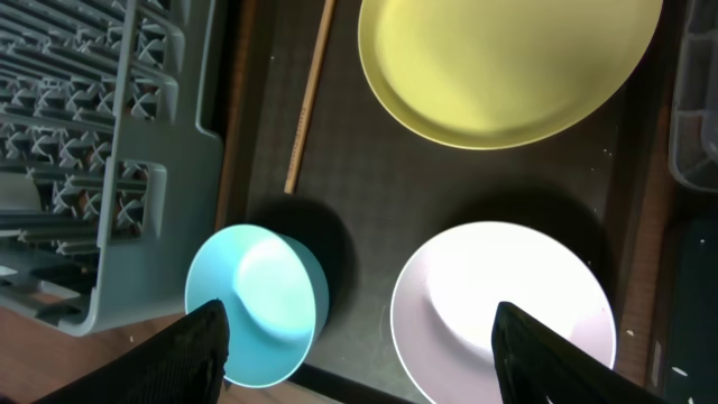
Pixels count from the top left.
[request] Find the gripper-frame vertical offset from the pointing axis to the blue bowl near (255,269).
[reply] Down: 115 millimeters
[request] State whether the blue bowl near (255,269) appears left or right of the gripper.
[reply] Left
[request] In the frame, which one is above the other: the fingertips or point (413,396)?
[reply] The fingertips
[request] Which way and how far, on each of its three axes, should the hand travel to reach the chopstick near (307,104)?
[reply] Left: 42 millimeters / up: 17 millimeters / forward: 238 millimeters
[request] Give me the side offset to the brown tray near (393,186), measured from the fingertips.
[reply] Right: 27 millimeters
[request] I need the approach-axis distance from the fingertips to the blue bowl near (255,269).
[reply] 190 millimeters
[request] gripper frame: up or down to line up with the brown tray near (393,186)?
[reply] Down
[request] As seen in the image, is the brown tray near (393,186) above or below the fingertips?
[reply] Above
